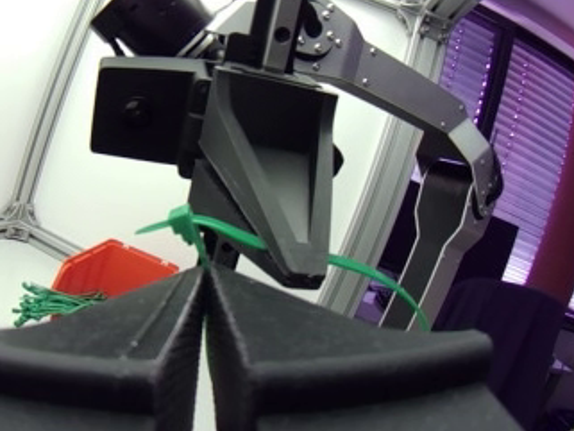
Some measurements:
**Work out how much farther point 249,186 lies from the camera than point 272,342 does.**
63 mm.

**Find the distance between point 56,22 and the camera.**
682 mm.

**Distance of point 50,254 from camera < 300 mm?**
No.

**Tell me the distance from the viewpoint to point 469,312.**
927 mm.

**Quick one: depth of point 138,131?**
172 mm.

